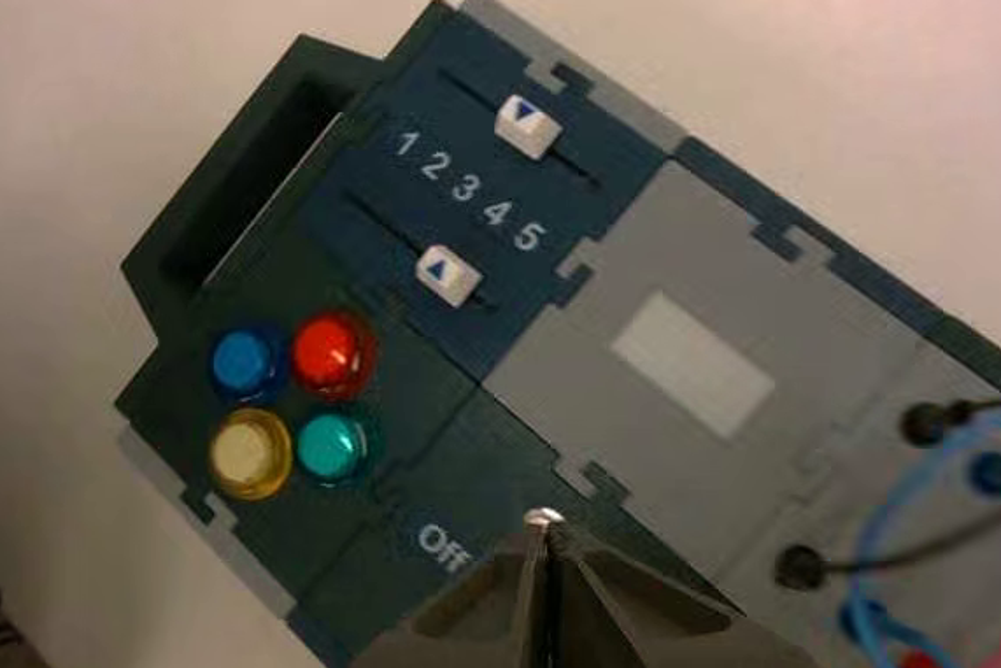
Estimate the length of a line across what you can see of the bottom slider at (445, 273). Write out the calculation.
Actual size ≈ 2.0 cm
Edge pixels: (423, 256), (471, 294)
Apparent size = sqrt((471 - 423)^2 + (294 - 256)^2) = 61 px
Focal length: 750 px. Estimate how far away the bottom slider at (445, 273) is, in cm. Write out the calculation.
Distance = focal length * actual size / apparent size = 750 * 2.0 / 61 = 24.6 cm
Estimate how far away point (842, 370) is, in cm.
22.6
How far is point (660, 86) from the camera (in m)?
0.335
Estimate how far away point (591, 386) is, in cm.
24.3
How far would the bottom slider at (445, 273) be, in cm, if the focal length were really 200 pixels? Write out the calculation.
Distance = focal length * actual size / apparent size = 200 * 2.0 / 61 = 6.6 cm
